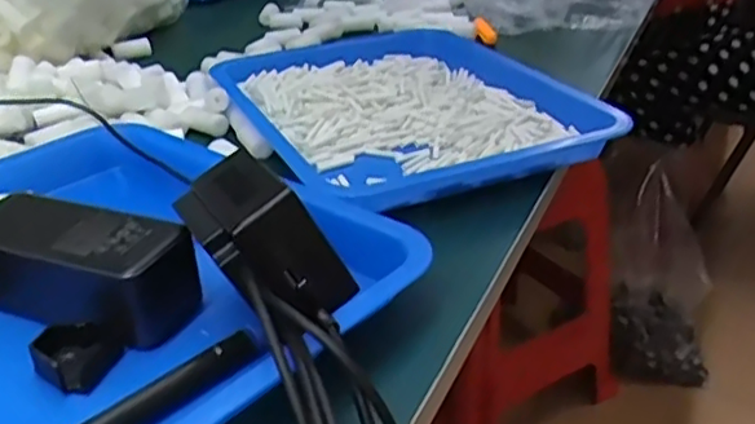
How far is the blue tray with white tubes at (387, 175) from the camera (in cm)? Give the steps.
Edge pixels: (210, 72), (630, 128)
True size: about 35.6 cm
Size in the image = sqrt((630 - 210)^2 + (128 - 72)^2) = 424 px
Focal length: about 740 px
Distance = focal length * true size / size in the image = 740 * 35.6 / 424 = 62.1 cm
